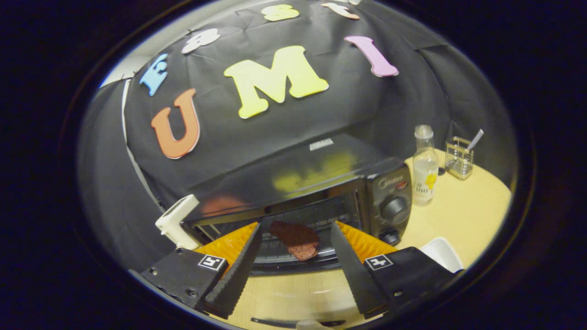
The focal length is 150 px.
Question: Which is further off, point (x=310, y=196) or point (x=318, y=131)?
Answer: Point (x=318, y=131)

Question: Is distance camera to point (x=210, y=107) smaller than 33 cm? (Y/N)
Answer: N

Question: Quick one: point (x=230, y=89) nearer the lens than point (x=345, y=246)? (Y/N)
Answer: N

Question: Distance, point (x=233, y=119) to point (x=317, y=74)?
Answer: About 39.9 cm

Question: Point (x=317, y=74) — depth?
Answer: About 47.0 cm

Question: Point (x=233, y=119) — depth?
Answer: About 52.7 cm

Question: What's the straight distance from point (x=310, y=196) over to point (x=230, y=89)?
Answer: About 60.4 cm

